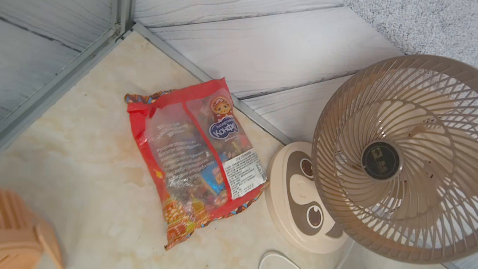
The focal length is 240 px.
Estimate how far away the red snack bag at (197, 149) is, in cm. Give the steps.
Actual size ≈ 21.4 cm
Edges: (180, 89), (217, 219)
Apparent size = √((217 − 180)² + (219 − 89)²) = 135 px
Distance = focal length × actual size ÷ apparent size = 240 × 21.4 ÷ 135 = 38.0 cm
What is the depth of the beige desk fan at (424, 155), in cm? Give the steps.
Actual size ≈ 22.8 cm
Edges: (376, 252), (470, 66)
Apparent size = √((470 − 376)² + (252 − 66)²) = 208 px
Distance = focal length × actual size ÷ apparent size = 240 × 22.8 ÷ 208 = 26.3 cm
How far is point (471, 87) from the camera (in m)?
0.24
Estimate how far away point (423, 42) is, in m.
0.34
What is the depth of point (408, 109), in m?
0.29
